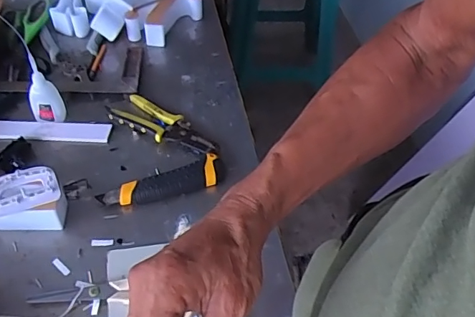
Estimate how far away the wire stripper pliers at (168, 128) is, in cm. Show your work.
Edges: (108, 106), (208, 152)
Physical span across the view ≈ 15.3 cm
Apparent span = sqrt((208 - 108)^2 + (152 - 106)^2) = 110 px
Focal length ≈ 470 px
Depth = focal length * physical span / apparent span = 470 * 15.3 / 110 = 65.4 cm
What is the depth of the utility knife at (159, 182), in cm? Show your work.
Edges: (104, 205), (221, 163)
Physical span across the view ≈ 15.7 cm
Apparent span = sqrt((221 - 104)^2 + (205 - 163)^2) = 124 px
Depth = focal length * physical span / apparent span = 470 * 15.7 / 124 = 59.5 cm
